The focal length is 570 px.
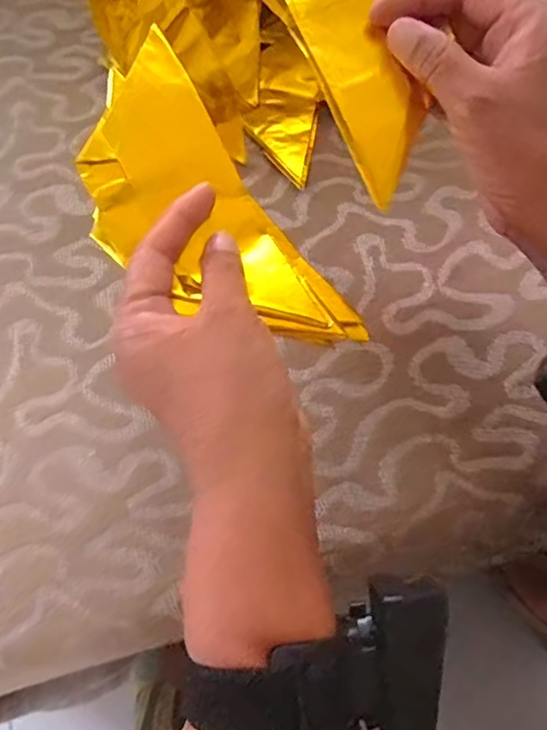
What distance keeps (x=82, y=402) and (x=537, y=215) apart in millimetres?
275

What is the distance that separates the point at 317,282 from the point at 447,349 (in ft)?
0.369

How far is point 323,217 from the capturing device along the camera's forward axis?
40.3 centimetres

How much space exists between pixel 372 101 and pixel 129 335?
16.8cm

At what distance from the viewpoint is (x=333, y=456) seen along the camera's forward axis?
1.127ft

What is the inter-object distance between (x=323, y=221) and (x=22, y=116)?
257 millimetres

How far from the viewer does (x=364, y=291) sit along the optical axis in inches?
14.84

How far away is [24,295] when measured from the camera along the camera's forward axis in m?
0.384

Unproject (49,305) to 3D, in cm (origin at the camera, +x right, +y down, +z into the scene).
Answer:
(-15.1, -4.0, 38.1)

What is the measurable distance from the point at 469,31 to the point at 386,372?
18.7 centimetres

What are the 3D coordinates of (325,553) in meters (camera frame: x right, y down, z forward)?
(0.030, 0.110, 0.330)

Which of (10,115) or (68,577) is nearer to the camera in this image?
(68,577)

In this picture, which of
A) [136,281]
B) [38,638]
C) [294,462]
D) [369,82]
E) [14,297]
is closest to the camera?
[294,462]

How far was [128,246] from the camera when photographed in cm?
28.0

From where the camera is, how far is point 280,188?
0.412m

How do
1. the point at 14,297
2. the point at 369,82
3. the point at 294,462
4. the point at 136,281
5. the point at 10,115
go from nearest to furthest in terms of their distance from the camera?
1. the point at 294,462
2. the point at 136,281
3. the point at 369,82
4. the point at 14,297
5. the point at 10,115

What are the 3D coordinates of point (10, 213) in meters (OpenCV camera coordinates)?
(-0.192, -0.110, 0.413)

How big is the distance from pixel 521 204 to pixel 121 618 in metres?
0.308

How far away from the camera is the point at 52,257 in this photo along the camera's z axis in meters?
0.394

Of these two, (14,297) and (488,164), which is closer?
(488,164)

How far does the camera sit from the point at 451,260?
0.382 metres

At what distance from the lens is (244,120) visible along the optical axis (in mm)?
438

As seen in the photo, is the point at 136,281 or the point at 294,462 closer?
the point at 294,462
